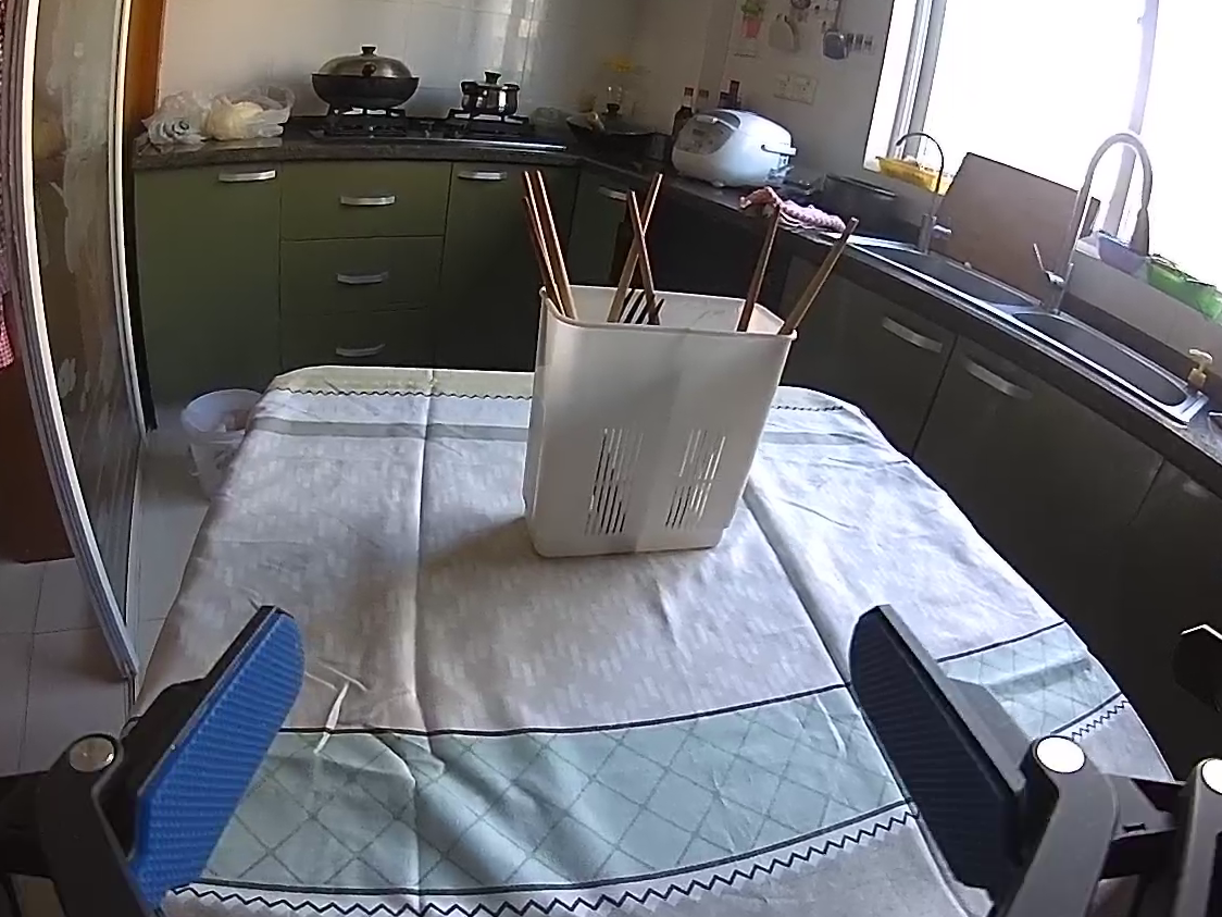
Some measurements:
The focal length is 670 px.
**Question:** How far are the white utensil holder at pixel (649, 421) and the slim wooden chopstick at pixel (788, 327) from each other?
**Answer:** approx 10 centimeters

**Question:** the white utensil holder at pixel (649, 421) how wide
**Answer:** 14 centimeters or so.

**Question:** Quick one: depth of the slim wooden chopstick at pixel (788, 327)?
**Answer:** The camera is 37 centimeters from the slim wooden chopstick at pixel (788, 327).

